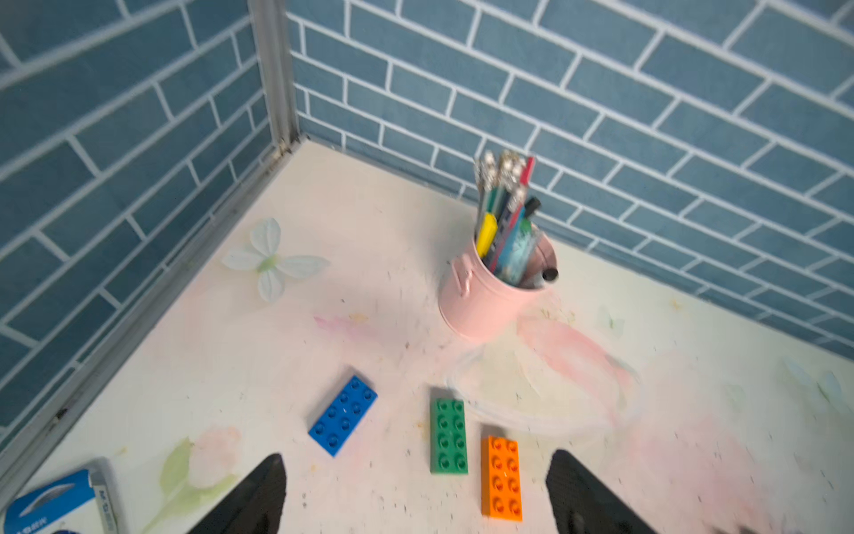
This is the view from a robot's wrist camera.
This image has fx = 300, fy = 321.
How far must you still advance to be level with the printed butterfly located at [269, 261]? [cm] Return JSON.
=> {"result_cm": 28.9}
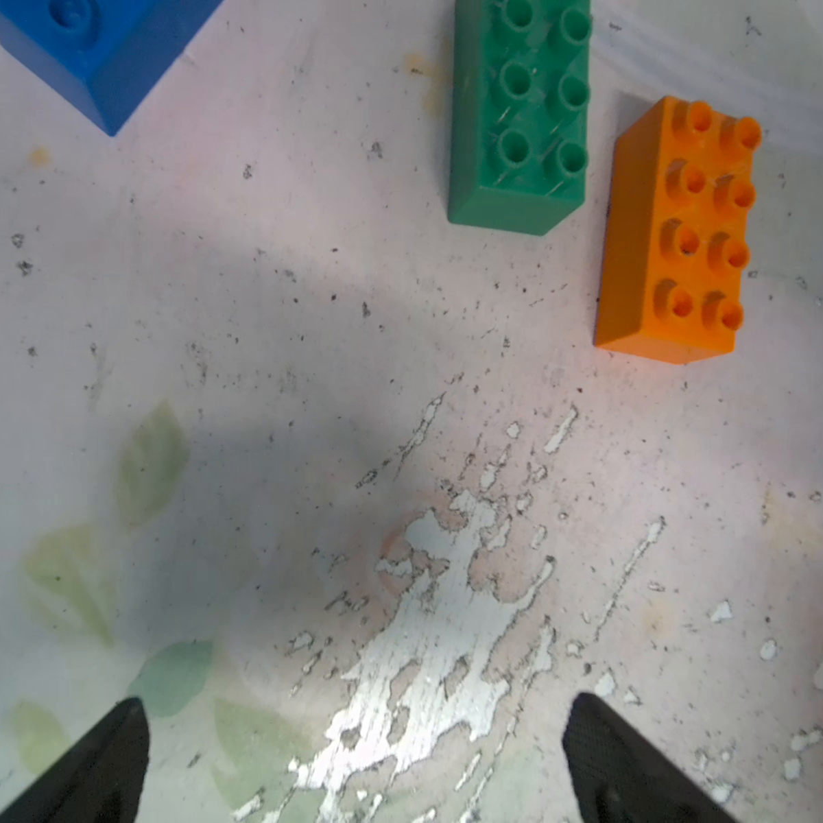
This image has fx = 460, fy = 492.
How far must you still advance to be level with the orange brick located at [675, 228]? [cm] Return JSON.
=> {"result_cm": 7.4}
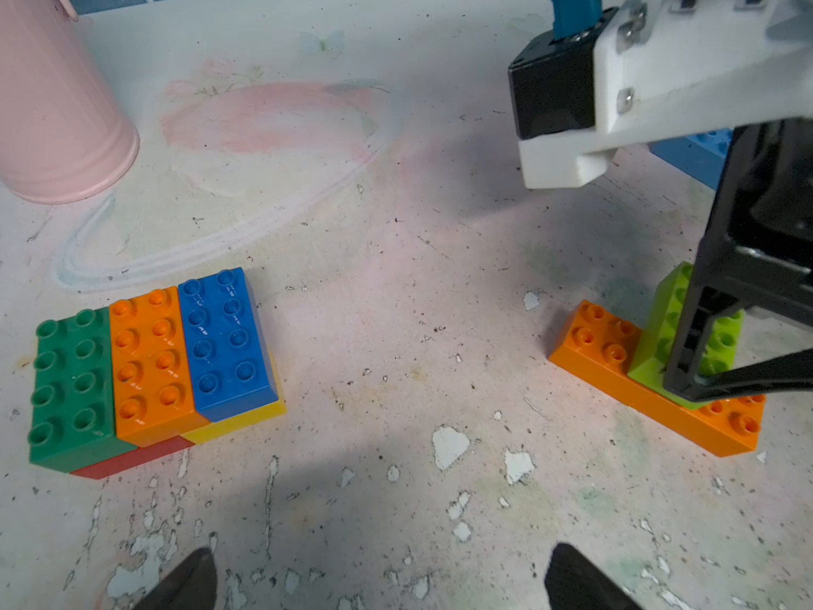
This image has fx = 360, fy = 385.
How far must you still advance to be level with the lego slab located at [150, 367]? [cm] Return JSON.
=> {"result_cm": 7.8}
